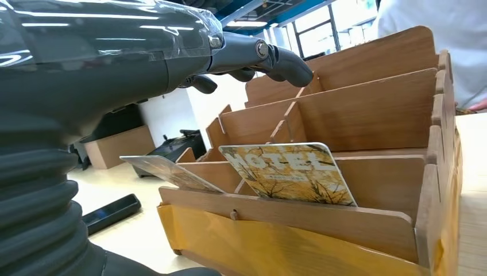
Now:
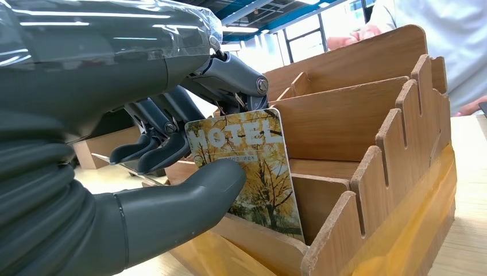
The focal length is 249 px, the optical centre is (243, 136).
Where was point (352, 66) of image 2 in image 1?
[366, 63]
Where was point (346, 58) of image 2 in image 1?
[359, 55]
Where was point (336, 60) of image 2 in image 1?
[348, 58]
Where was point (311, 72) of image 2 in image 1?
[322, 71]
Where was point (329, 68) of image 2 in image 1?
[341, 65]
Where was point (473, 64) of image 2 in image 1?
out of view
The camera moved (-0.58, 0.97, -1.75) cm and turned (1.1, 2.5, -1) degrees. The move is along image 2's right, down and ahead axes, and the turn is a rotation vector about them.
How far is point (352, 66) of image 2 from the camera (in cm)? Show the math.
In image 1: (366, 63)
Lens distortion: small
With the camera's turn undone = (366, 63) rotated by (-1.1, -2.5, 1) degrees = (353, 72)
Shift in y = 72 − 66 = 6 px, too small to triangulate
Estimated depth ≈ 23.1 cm
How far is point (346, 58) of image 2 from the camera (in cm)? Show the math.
In image 1: (359, 55)
Lens distortion: small
With the camera's turn undone = (359, 55) rotated by (-1.1, -2.5, 1) degrees = (347, 64)
Shift in y = 64 − 58 = 6 px, too small to triangulate
Estimated depth ≈ 23.2 cm
